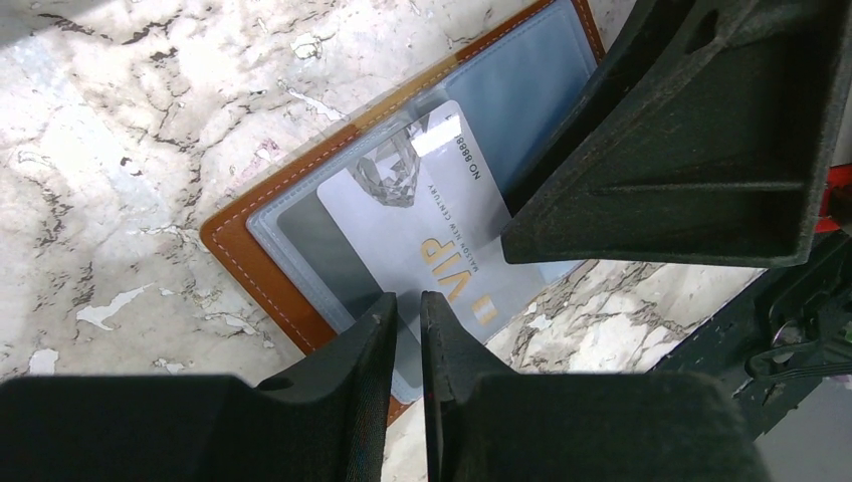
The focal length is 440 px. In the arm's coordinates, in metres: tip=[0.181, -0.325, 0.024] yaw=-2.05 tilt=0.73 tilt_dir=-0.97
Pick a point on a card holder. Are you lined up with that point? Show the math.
Card holder: at (262, 266)
Where the gripper would land if lowered vertically: (407, 299)
Offset right in the image ~ -0.046 m
Offset up in the image ~ 0.014 m
Image right, in the arm's axes = (cos(yaw), sin(yaw)) = (cos(-2.05), sin(-2.05)) = (-0.461, -0.887)
Image up, in the arm's axes = (-sin(yaw), cos(yaw)) = (0.887, -0.461)
Move = offset right * image right + offset up * image up = -0.046 * (-0.461, -0.887) + 0.014 * (0.887, -0.461) = (0.034, 0.034) m
Target = tip + move = (0.181, -0.325) + (0.034, 0.034) = (0.215, -0.291) m
Length of the move = sqrt(0.034**2 + 0.034**2) = 0.048 m
Lined up (within 0.02 m)? 0.048 >= 0.02, so no
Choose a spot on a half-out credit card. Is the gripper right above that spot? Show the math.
Half-out credit card: at (433, 231)
Where the gripper would land if lowered vertically: (407, 299)
Offset right in the image ~ 0.008 m
Offset up in the image ~ 0.023 m
Image right, in the arm's axes = (cos(yaw), sin(yaw)) = (cos(-2.05), sin(-2.05)) = (-0.461, -0.887)
Image up, in the arm's axes = (-sin(yaw), cos(yaw)) = (0.887, -0.461)
Move = offset right * image right + offset up * image up = 0.008 * (-0.461, -0.887) + 0.023 * (0.887, -0.461) = (0.017, -0.018) m
Target = tip + move = (0.181, -0.325) + (0.017, -0.018) = (0.198, -0.343) m
Length of the move = sqrt(0.017**2 + (-0.018)**2) = 0.025 m
Lined up (within 0.02 m)? 0.025 >= 0.02, so no
